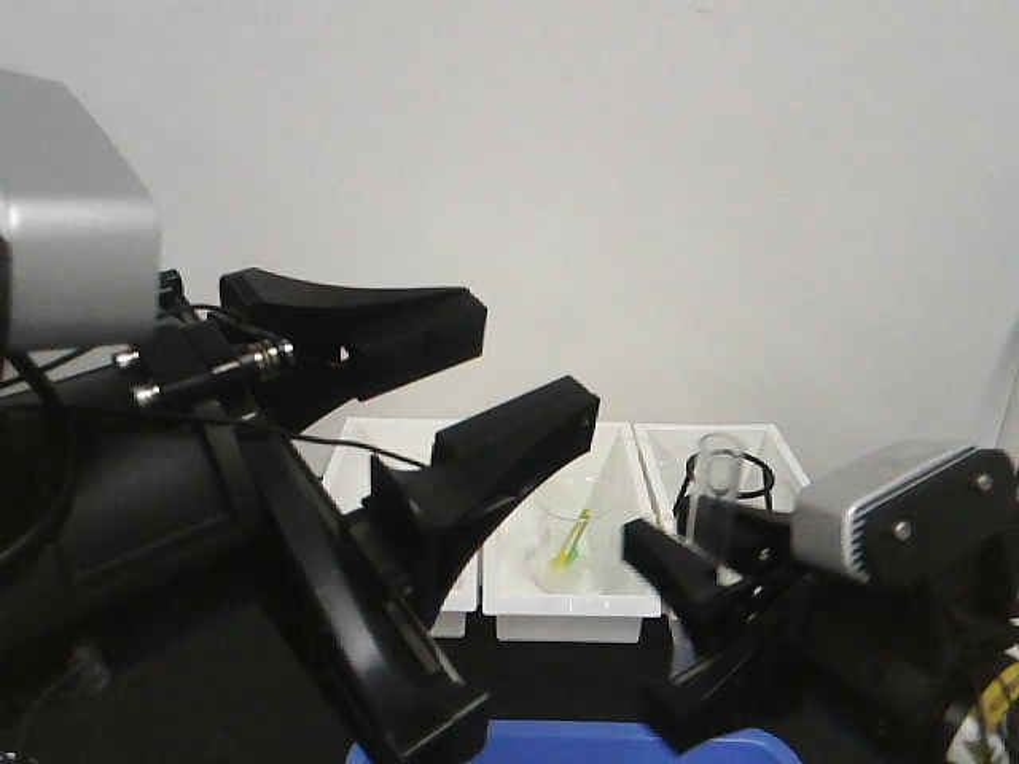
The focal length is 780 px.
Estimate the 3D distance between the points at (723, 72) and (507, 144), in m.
0.224
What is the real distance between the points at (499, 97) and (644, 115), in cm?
14.6
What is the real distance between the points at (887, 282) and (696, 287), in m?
0.209
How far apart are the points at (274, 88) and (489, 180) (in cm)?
23.2
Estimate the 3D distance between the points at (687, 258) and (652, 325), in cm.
8.3
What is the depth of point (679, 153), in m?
0.802
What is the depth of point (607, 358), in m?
0.895
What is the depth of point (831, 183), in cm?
81.7
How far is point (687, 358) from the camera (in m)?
0.892
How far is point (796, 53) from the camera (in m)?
0.761
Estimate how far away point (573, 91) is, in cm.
77.9
